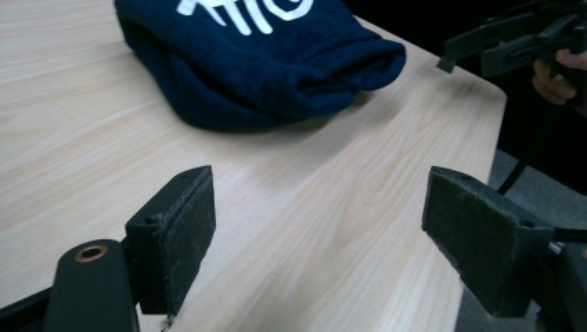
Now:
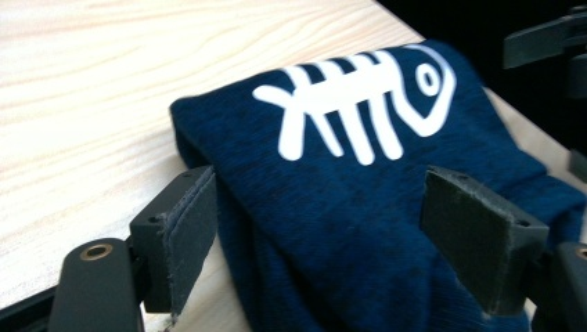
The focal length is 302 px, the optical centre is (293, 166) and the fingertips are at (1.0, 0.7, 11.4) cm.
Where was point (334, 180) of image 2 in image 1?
[224, 38]
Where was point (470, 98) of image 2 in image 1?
[326, 5]
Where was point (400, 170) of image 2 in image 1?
[272, 40]
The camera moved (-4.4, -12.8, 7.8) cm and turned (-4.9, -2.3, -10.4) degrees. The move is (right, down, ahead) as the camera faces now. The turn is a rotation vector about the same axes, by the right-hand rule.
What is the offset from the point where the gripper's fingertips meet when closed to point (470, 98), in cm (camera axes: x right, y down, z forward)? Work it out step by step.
In image 1: (326, 5)
Lens distortion: small
Corrected for the turn = (326, 5) rotated by (4.9, 2.3, 10.4) degrees = (373, -21)
Disparity in y = -21 - 98 = -119 px
Pixels from centre = -21 - 166 = -187 px
Depth = (focal length * move down - pixels from centre * move ahead) / disparity = (302 * (-12.8) - (-187) * 7.8) / (-119) = (-3865.6 - (-1458.6)) / (-119) = -2407 / (-119) = 20.2 cm
Right of the camera = (x - centre x) * depth / focal length = (470 - 293) * 20.2 / 302 = 11.8 cm
Down from the camera = (y - centre y) * depth / focal length = (98 - 166) * 20.2 / 302 = -4.5 cm
From the fingertips = (right, down, depth) - fingertips = (11.8, -4.5, 20.2) - (1.0, 0.7, 11.4) = (10.8, -5.2, 8.8) cm
Between the fingers? no
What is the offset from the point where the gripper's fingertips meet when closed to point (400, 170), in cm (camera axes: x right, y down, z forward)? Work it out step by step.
In image 1: (272, 40)
Lens distortion: small
Corrected for the turn = (272, 40) rotated by (4.9, 2.3, 10.4) degrees = (310, 8)
Disparity in y = 8 - 170 = -162 px
Pixels from centre = 8 - 166 = -158 px
Depth = (focal length * move down - pixels from centre * move ahead) / disparity = (302 * (-12.8) - (-158) * 7.8) / (-162) = (-3865.6 - (-1232.4)) / (-162) = -2633.2 / (-162) = 16.3 cm
Right of the camera = (x - centre x) * depth / focal length = (400 - 293) * 16.3 / 302 = 5.8 cm
Down from the camera = (y - centre y) * depth / focal length = (170 - 166) * 16.3 / 302 = 0.2 cm
From the fingertips = (right, down, depth) - fingertips = (5.8, 0.2, 16.3) - (1.0, 0.7, 11.4) = (4.8, -0.5, 4.9) cm
Between the fingers? no
